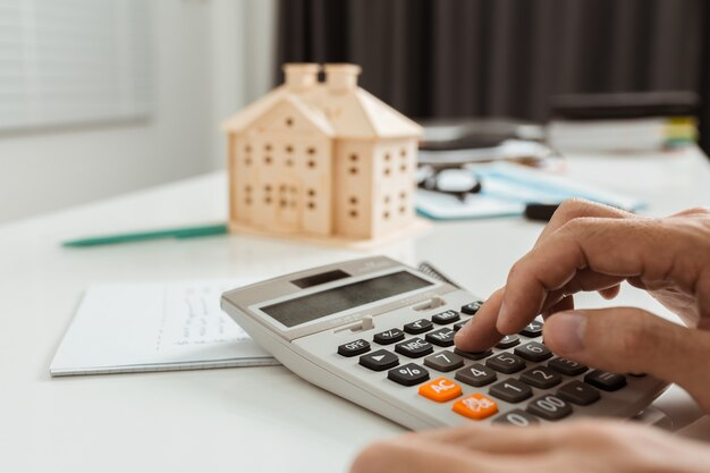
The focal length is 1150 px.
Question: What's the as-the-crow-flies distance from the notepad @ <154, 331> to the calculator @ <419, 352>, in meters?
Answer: Just about 0.145 m.

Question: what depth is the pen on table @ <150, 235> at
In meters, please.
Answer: Depth: 0.787 m.

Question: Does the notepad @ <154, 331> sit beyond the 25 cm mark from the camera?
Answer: yes

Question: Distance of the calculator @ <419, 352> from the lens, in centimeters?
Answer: Its depth is about 50.9 cm.

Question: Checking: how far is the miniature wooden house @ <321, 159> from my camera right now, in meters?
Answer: Roughly 0.753 m from the viewpoint.

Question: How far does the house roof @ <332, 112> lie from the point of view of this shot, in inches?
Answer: I'd say 30.2 in.

